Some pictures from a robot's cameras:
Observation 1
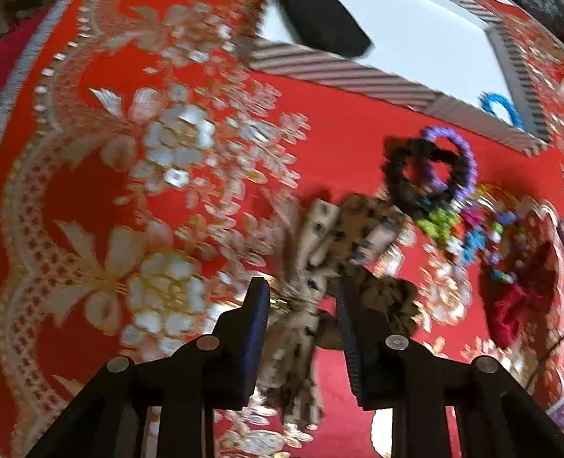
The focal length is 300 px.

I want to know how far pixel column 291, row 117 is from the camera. approx. 207 mm
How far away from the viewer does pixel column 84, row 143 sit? approx. 173 mm
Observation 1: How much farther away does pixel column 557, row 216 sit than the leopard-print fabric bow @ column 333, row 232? approx. 98 mm
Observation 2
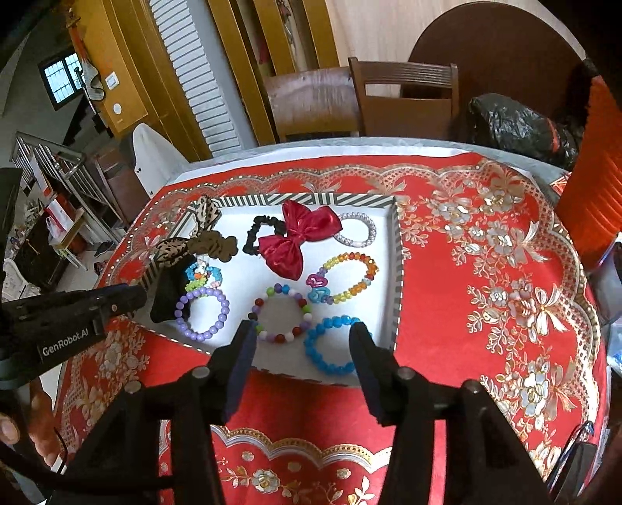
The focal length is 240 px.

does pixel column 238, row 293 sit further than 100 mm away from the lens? yes
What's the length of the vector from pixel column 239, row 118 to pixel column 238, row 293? approx. 1050 mm
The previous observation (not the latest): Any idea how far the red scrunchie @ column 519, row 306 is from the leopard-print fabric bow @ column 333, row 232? approx. 197 mm
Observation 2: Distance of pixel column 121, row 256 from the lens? approx. 404 mm
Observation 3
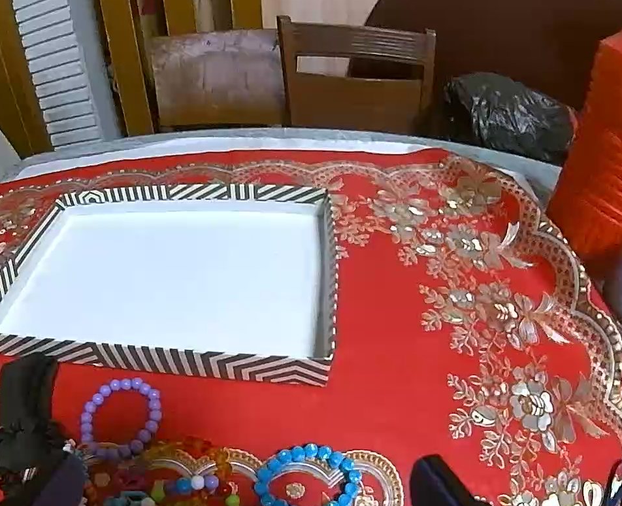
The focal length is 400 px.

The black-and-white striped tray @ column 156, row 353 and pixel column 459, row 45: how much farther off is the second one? approx. 695 mm
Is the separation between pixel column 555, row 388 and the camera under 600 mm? yes
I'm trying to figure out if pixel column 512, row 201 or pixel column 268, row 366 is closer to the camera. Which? pixel column 268, row 366
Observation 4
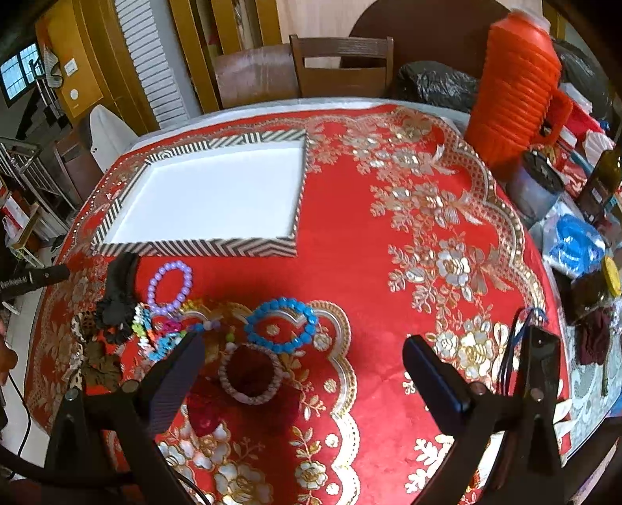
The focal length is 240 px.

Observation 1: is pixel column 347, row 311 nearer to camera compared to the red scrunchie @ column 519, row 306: yes
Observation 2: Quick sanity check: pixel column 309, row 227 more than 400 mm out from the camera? no
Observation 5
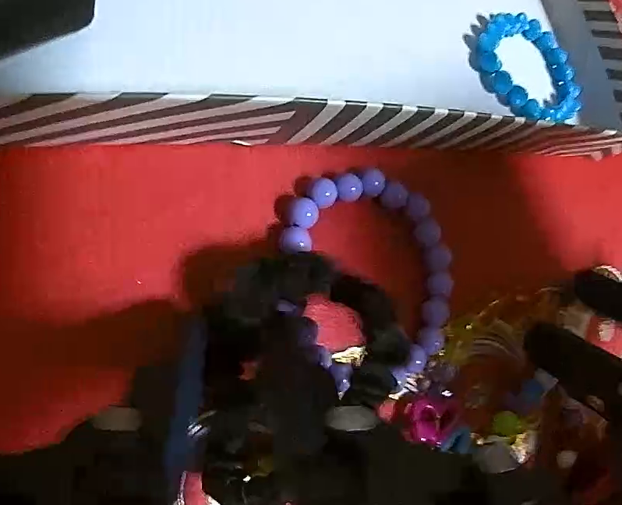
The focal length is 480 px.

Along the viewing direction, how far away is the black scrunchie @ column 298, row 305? approx. 127 mm
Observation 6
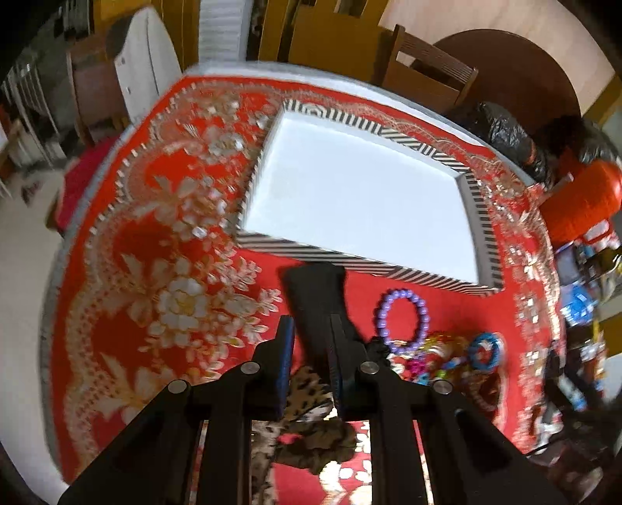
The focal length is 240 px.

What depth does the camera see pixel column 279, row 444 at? approx. 149 mm
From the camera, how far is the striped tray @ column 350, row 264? approx. 221 mm
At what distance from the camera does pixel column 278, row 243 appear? approx. 200 mm
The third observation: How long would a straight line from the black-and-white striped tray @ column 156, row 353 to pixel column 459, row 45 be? approx. 1100 mm
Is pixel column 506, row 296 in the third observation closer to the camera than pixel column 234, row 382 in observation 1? no
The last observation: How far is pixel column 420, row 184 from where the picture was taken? approx. 321 mm
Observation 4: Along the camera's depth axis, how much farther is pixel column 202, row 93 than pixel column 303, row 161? approx. 508 mm
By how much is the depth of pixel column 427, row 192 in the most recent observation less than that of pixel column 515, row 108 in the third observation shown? 451 mm
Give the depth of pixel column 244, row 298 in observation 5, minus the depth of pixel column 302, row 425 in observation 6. -41 mm
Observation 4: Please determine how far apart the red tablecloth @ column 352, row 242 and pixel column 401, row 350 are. approx. 131 mm
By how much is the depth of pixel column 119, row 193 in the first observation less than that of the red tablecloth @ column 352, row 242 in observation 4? 100 mm
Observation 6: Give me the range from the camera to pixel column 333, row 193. approx. 272 mm
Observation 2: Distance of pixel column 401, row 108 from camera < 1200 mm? yes
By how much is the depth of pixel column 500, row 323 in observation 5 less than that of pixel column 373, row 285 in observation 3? 210 mm
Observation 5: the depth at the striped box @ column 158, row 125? approx. 117 mm
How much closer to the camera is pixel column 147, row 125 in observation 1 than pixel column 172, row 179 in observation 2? 378 mm
